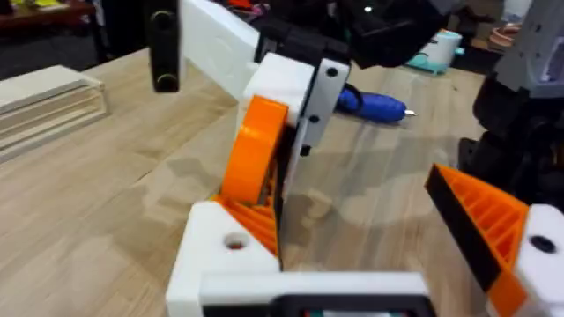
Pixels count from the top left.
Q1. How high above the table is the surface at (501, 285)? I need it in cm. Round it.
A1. 21 cm.

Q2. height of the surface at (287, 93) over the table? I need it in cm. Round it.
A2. 20 cm.

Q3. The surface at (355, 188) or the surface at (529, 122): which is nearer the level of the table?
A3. The surface at (355, 188).

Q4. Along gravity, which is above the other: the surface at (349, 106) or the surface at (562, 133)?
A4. The surface at (562, 133).

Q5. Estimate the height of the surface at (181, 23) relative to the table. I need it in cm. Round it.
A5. 20 cm.

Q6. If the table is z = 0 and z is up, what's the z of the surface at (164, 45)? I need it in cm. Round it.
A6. 18 cm.

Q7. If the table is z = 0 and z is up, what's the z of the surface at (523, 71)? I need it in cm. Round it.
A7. 18 cm.

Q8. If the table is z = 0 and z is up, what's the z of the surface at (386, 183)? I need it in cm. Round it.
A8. 0 cm.

